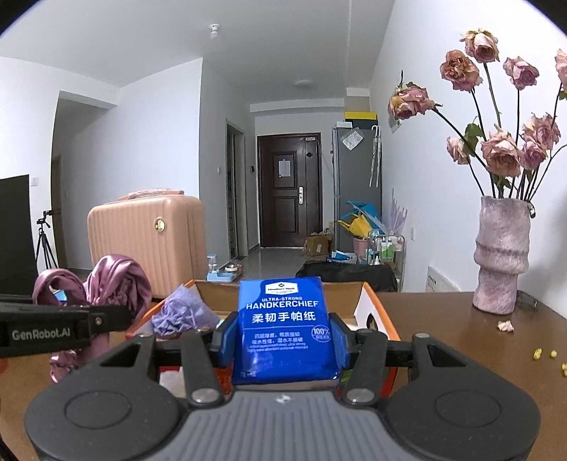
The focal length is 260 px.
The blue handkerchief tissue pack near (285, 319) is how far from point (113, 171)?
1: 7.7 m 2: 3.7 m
2
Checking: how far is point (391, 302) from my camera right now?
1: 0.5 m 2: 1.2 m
1
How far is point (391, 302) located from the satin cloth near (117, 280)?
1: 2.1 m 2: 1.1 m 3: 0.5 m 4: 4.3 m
3
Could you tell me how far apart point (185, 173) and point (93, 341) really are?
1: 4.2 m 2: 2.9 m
2
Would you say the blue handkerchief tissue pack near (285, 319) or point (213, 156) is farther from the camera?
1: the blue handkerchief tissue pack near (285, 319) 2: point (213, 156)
2
